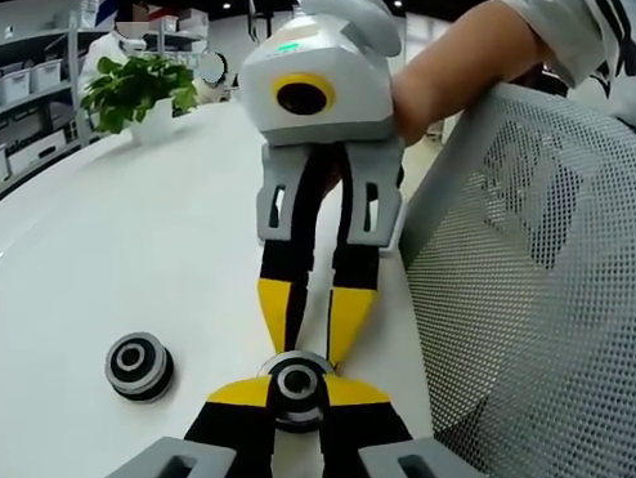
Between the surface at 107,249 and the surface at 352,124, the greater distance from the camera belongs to the surface at 107,249.
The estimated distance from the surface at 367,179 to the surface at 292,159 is 4.8 centimeters.
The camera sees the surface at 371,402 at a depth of 8.2 centimeters.
